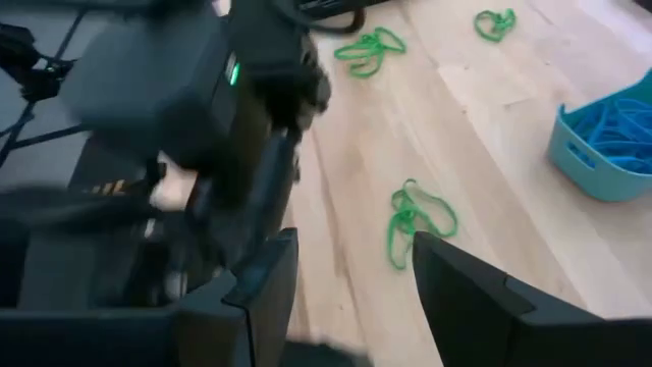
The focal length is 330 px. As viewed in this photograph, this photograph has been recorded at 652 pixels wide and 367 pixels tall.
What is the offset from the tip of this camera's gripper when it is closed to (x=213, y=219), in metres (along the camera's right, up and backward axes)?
(-0.066, 0.002, -0.052)

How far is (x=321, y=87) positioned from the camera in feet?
0.728

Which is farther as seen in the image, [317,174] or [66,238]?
[317,174]

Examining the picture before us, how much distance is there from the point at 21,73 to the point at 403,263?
0.700 meters

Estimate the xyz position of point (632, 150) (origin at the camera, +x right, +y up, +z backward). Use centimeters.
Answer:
(29.5, 3.4, -31.6)

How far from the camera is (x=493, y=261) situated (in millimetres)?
307

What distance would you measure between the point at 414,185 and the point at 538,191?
12.4cm

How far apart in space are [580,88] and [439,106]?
0.550 ft

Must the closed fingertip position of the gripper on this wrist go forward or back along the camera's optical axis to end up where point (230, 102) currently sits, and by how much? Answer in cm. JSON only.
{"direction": "forward", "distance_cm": 2.4}

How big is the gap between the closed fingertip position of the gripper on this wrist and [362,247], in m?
0.236

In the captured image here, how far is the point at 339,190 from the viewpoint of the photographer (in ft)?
1.255

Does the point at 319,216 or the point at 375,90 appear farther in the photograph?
the point at 375,90

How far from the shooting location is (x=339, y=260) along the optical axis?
0.336m

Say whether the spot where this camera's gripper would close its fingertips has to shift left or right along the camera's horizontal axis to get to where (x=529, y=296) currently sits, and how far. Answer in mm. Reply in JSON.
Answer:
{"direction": "right", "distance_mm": 29}

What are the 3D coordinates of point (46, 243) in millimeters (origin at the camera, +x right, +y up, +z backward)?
(-99, -20, -116)

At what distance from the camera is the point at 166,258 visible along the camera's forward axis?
0.122 meters

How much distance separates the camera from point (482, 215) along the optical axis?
13.17 inches

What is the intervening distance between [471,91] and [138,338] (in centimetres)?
46.9

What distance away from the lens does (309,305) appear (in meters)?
0.316

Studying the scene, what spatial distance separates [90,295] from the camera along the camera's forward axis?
0.108 meters

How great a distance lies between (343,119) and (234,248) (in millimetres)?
313

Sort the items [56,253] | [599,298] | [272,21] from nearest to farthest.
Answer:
[56,253]
[272,21]
[599,298]

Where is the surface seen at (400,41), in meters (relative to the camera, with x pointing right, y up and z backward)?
(0.115, 0.224, -0.513)

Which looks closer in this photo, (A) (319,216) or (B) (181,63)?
(B) (181,63)

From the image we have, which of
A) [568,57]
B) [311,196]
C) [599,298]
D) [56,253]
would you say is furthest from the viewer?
[568,57]

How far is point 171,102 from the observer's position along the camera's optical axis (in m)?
0.114
